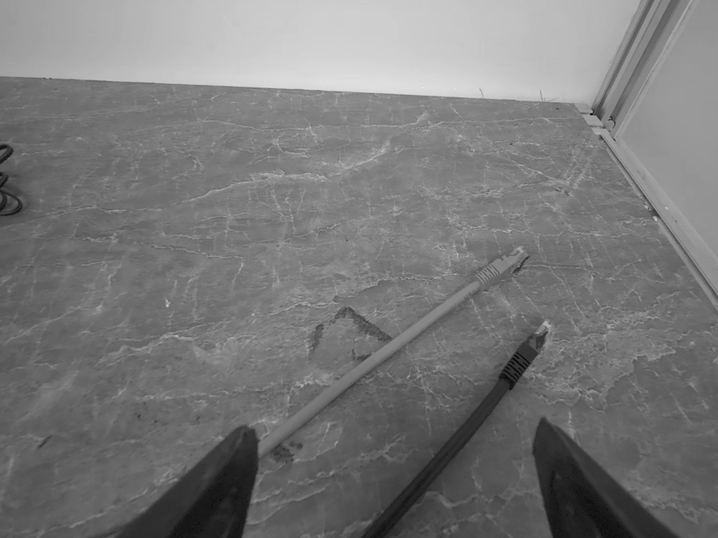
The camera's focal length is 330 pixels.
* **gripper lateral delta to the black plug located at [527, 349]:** 7.2 cm to the right
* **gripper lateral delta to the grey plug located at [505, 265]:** 7.3 cm to the right
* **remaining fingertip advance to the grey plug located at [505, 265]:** 12.4 cm
